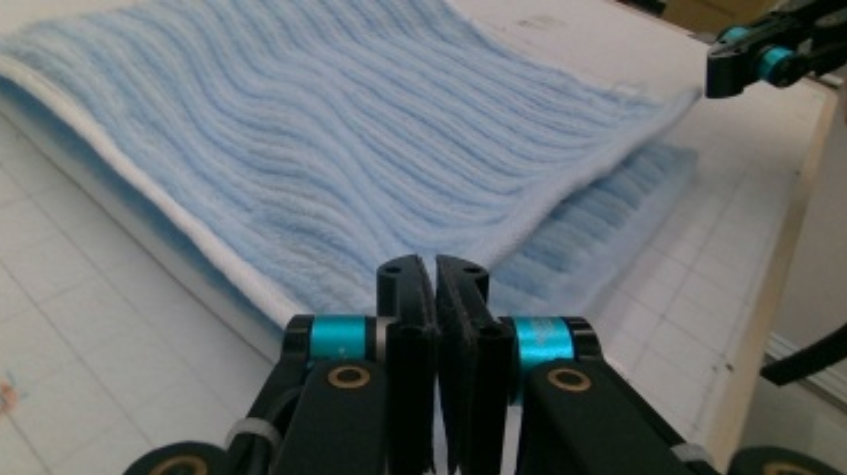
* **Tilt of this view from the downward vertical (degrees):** 50 degrees
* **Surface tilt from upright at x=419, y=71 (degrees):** 90 degrees
